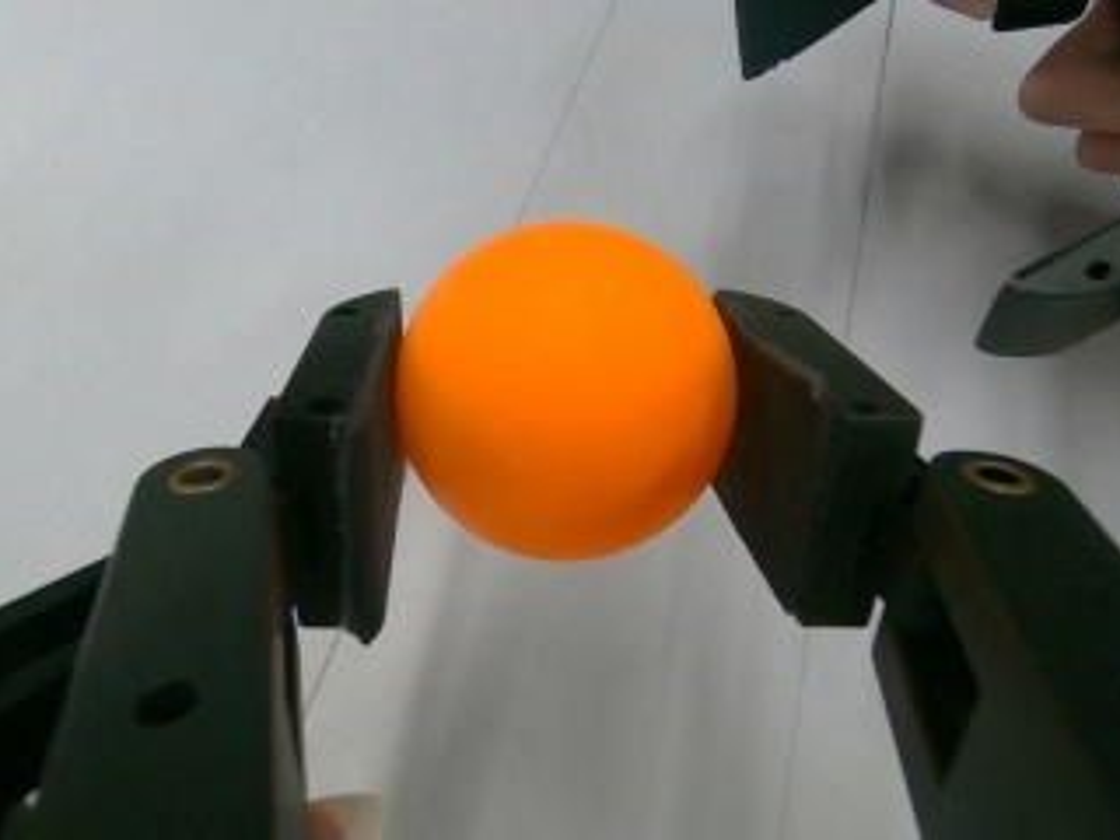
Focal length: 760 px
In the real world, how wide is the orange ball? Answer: roughly 3.5 centimetres
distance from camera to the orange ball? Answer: roughly 7.0 centimetres
